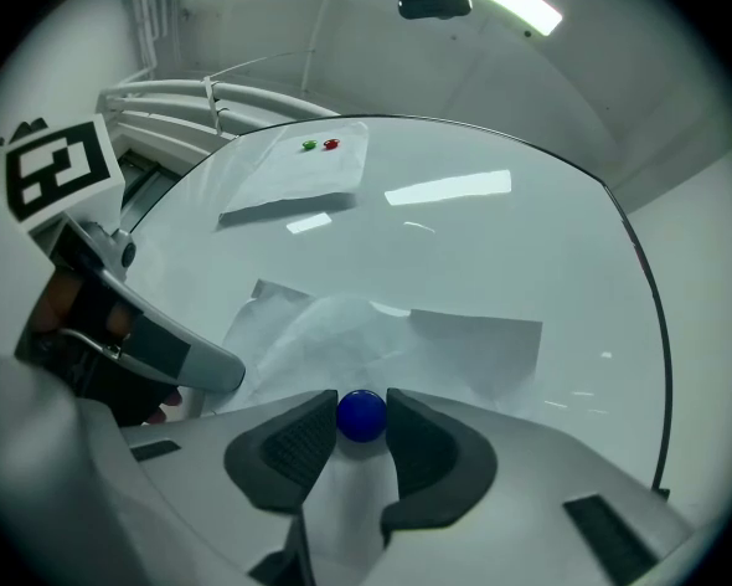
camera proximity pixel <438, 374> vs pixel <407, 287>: pixel <438, 374>
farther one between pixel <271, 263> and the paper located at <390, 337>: pixel <271, 263>
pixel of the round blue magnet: <361, 414>
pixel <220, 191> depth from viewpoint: 27.0 centimetres
